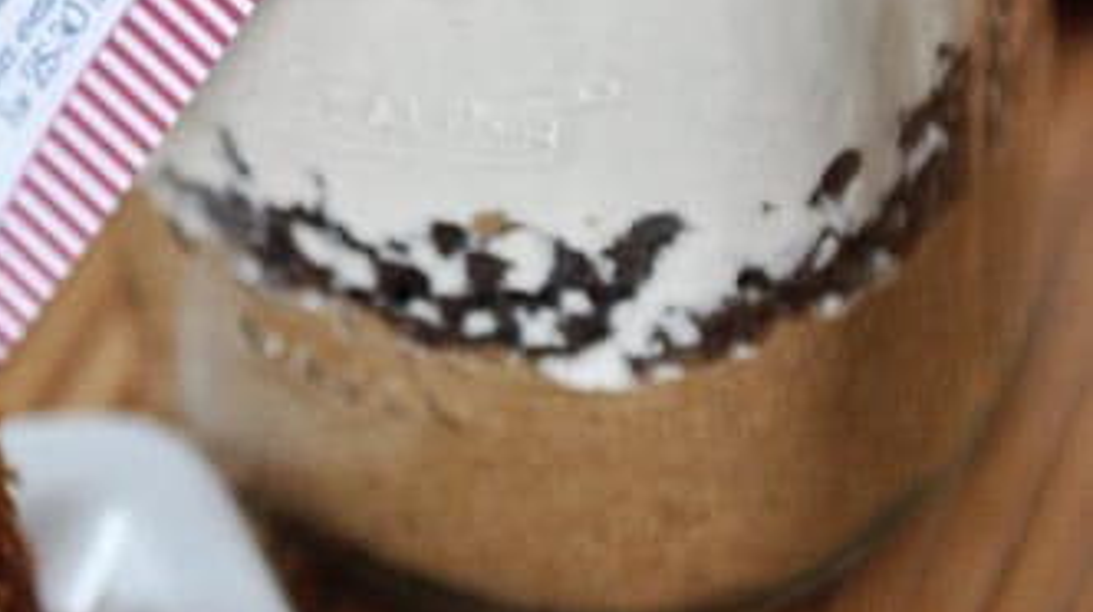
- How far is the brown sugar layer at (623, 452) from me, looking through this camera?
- 52.6 cm
